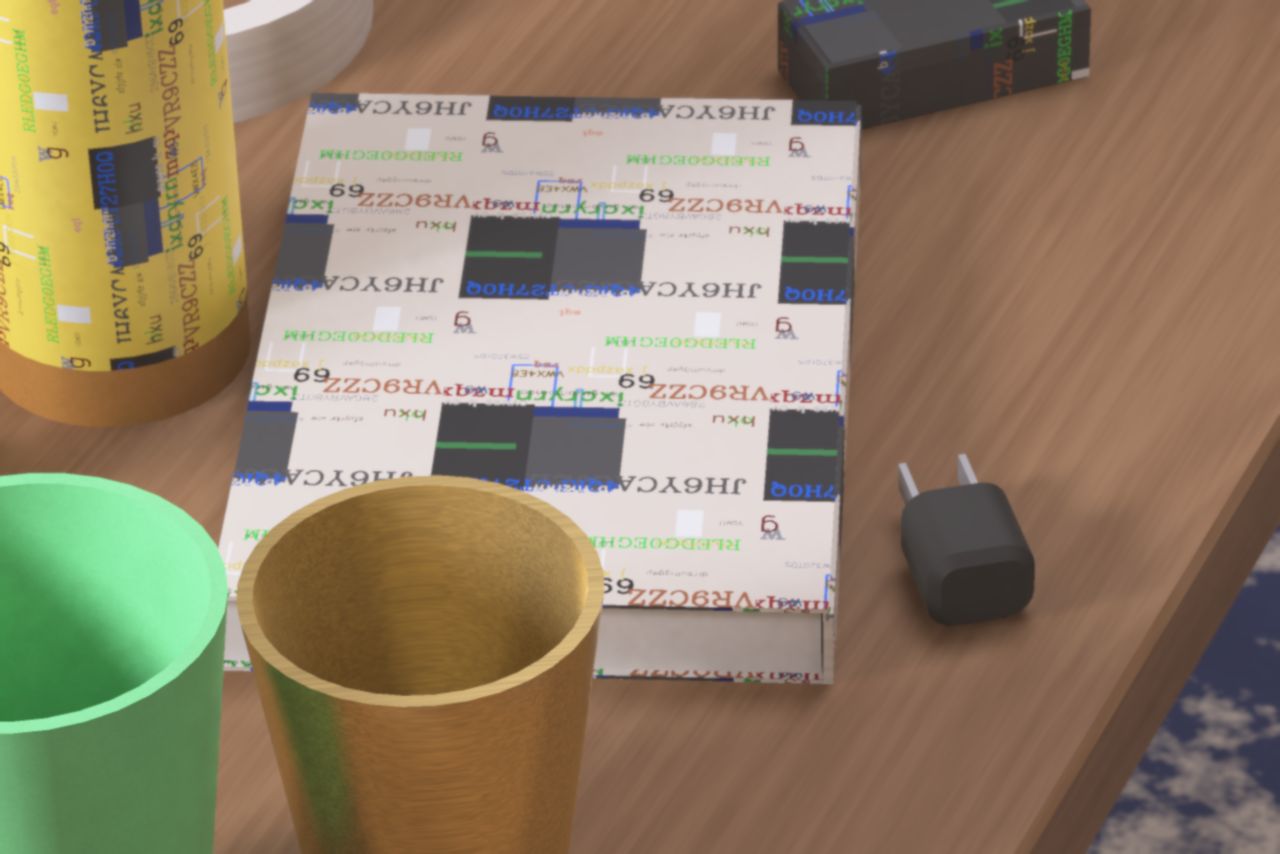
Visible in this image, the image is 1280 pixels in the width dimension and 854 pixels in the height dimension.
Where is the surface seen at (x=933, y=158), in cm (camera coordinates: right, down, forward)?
(6.7, -6.1, 120.2)

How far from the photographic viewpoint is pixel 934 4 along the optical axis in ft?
3.991

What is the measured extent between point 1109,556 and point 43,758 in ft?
0.881

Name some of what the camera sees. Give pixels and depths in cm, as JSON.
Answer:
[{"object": "book", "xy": [581, 349], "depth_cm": 111.4}]

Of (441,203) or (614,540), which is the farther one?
(441,203)

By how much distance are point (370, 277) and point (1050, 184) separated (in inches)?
6.37

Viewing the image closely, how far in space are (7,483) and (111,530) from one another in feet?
0.067

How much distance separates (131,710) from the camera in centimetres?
90.8

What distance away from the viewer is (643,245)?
1144 mm

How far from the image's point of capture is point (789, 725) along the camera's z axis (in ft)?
3.427

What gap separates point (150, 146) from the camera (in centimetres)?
108.9

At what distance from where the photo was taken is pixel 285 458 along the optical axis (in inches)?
42.77

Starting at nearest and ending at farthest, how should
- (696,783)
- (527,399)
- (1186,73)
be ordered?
1. (696,783)
2. (527,399)
3. (1186,73)

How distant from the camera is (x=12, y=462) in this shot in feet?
3.672

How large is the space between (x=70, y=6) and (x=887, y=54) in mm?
219

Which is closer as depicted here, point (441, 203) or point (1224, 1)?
point (441, 203)

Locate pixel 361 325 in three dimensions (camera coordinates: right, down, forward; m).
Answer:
(-0.059, -0.022, 1.123)

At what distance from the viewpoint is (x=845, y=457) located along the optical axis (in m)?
1.112
